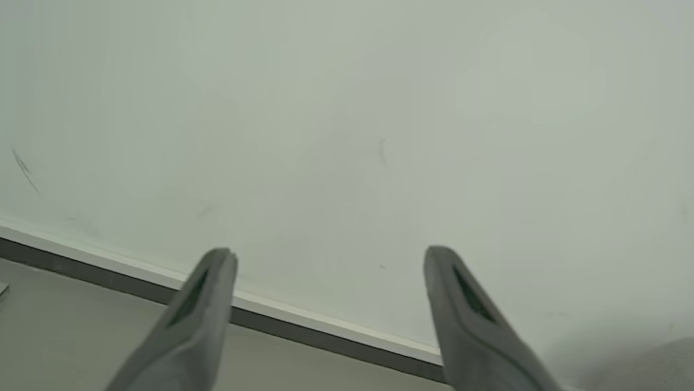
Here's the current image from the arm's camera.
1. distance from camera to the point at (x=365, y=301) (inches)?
The depth is 29.0 in.
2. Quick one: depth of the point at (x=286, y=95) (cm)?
Roughly 58.1 cm from the viewpoint.
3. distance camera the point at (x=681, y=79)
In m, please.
Close to 0.570 m.
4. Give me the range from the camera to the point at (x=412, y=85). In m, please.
Looks like 0.576 m.
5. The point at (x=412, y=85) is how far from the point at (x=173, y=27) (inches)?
Straight line: 11.6 in.
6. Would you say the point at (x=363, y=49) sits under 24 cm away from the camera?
No.
